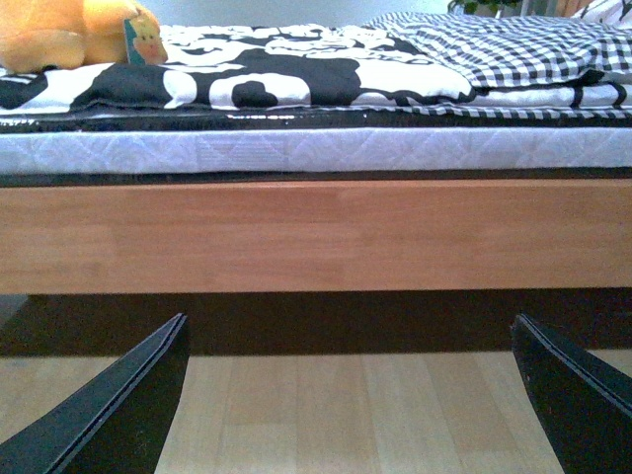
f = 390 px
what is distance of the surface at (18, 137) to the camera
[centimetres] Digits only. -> 46.4
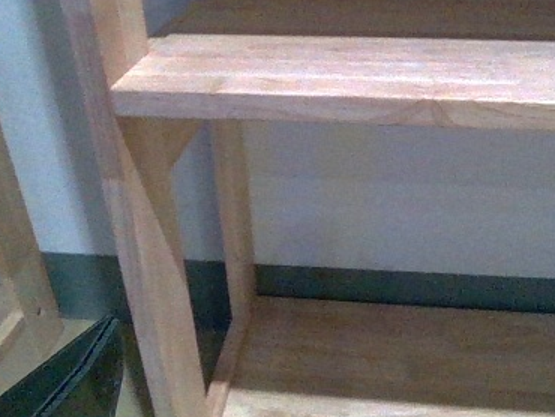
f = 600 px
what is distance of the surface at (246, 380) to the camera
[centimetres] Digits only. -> 69.0
